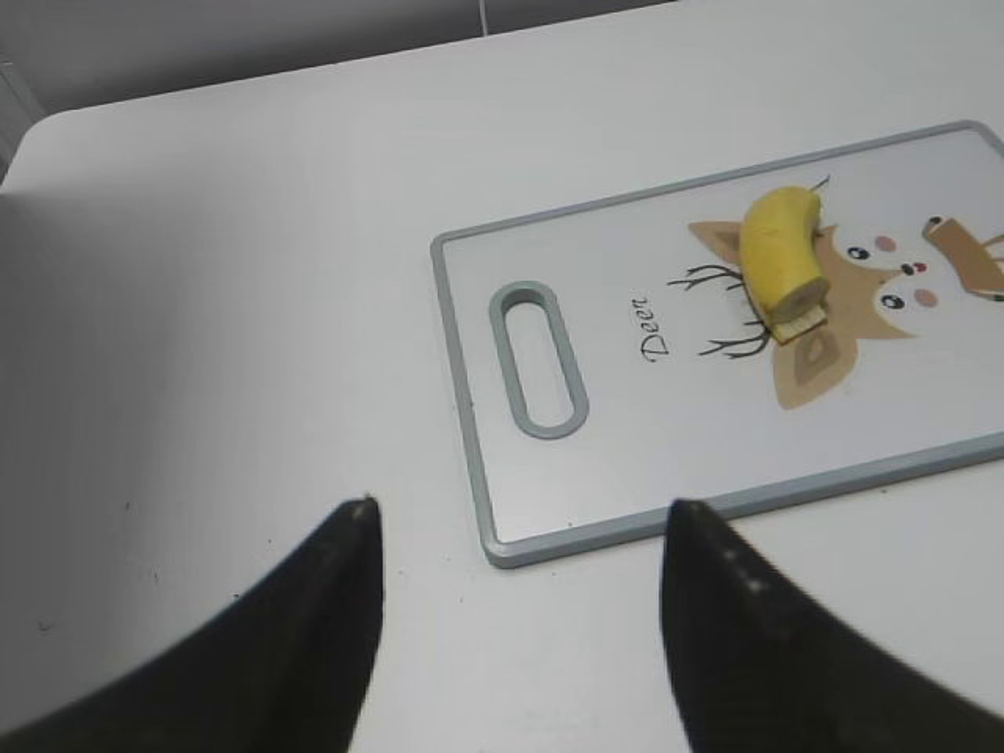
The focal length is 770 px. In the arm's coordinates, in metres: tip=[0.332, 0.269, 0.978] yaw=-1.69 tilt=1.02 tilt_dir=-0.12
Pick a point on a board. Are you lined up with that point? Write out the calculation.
Board: at (628, 472)
Where the gripper would land, going straight down: below the picture
Gap right in the picture ≈ 0.055 m
Gap up in the picture ≈ 0.131 m
Picture right, in the arm's axes = (cos(yaw), sin(yaw)) = (cos(-1.69), sin(-1.69)) = (-0.119, -0.993)
Picture up, in the arm's axes = (-sin(yaw), cos(yaw)) = (0.993, -0.119)
Move = gap right × picture right + gap up × picture up = 0.055 × (-0.119, -0.993) + 0.131 × (0.993, -0.119) = (0.124, -0.070) m
Goal = tip + move = (0.332, 0.269) + (0.124, -0.070) = (0.456, 0.199) m
Length of the move = √(0.124² + (-0.070)²) = 0.142 m
Lined up (within 0.02 m)? 0.142 ≥ 0.02, so no
